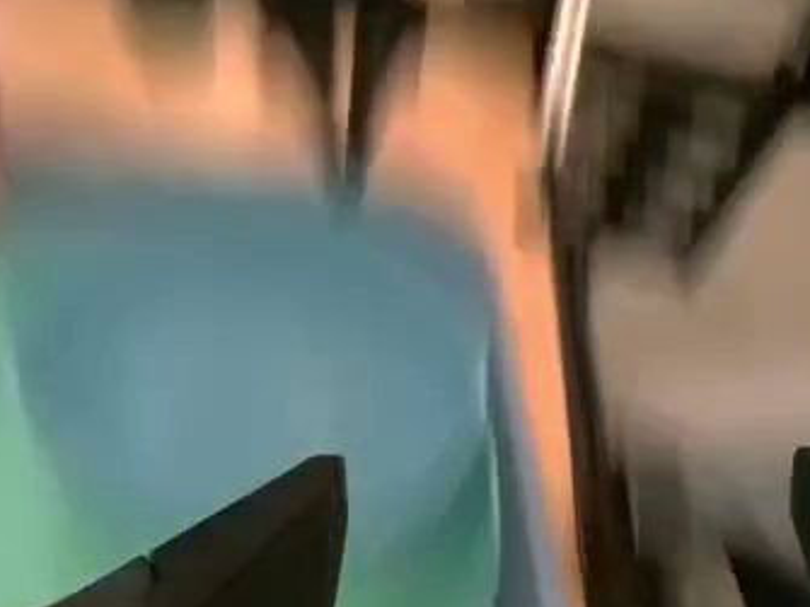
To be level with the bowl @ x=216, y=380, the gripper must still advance 17.4cm.
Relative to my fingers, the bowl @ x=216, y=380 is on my left.
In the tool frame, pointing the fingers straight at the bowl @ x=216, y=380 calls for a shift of 11.4cm left and 6.0cm down.
